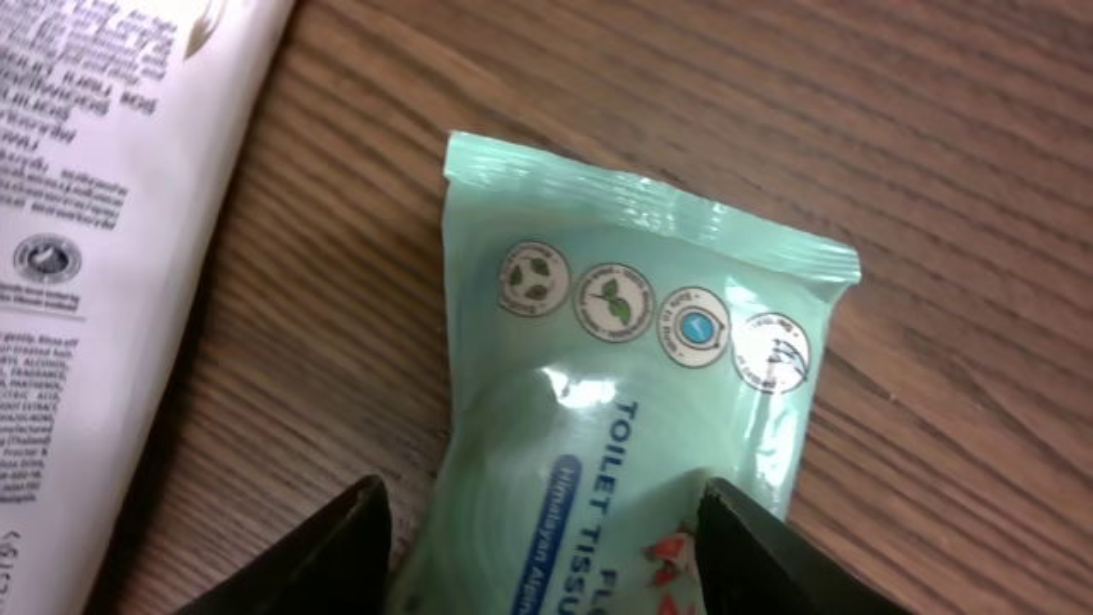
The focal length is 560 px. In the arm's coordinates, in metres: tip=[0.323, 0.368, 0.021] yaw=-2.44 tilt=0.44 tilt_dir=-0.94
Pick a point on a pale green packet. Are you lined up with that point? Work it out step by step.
Pale green packet: at (642, 299)
Where the gripper would land: (540, 508)
Error right in the image ~ 0.017 m
Error up in the image ~ 0.035 m
Image right, in the arm's axes = (cos(yaw), sin(yaw)) = (cos(-2.44), sin(-2.44)) = (-0.764, -0.645)
Image up, in the arm's axes = (-sin(yaw), cos(yaw)) = (0.645, -0.764)
Move = error right * image right + error up * image up = 0.017 * (-0.764, -0.645) + 0.035 * (0.645, -0.764) = (0.010, -0.038) m
Goal = tip + move = (0.323, 0.368) + (0.010, -0.038) = (0.333, 0.330) m
Length of the move = sqrt(0.010**2 + (-0.038)**2) = 0.039 m
Lined up (within 0.02 m)? 0.039 >= 0.02, so no
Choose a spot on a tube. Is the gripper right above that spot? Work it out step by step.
Tube: at (130, 74)
Where the gripper would land: (540, 508)
Error right in the image ~ -0.072 m
Error up in the image ~ 0.074 m
Image right, in the arm's axes = (cos(yaw), sin(yaw)) = (cos(-2.44), sin(-2.44)) = (-0.764, -0.645)
Image up, in the arm's axes = (-sin(yaw), cos(yaw)) = (0.645, -0.764)
Move = error right * image right + error up * image up = -0.072 * (-0.764, -0.645) + 0.074 * (0.645, -0.764) = (0.103, -0.010) m
Goal = tip + move = (0.323, 0.368) + (0.103, -0.010) = (0.426, 0.358) m
Length of the move = sqrt(0.103**2 + (-0.010)**2) = 0.103 m
Lined up (within 0.02 m)? 0.103 >= 0.02, so no
